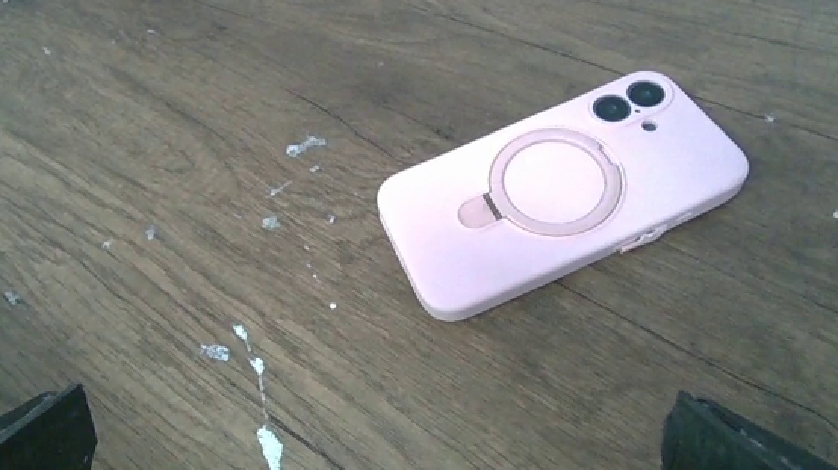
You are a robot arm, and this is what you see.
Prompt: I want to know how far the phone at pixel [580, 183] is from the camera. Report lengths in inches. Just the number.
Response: 10.2

